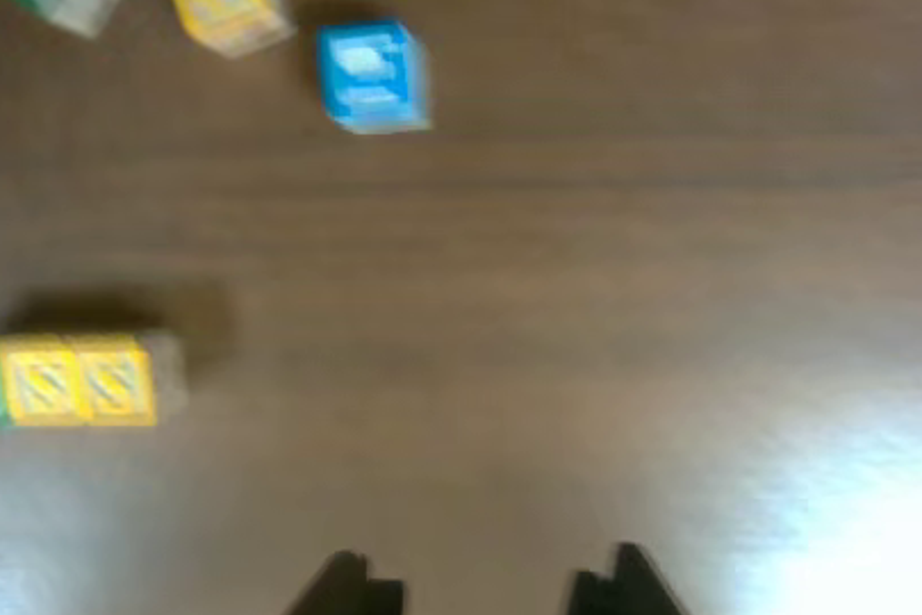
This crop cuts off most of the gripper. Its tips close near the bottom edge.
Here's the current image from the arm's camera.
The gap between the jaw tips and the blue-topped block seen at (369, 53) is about 212 mm.
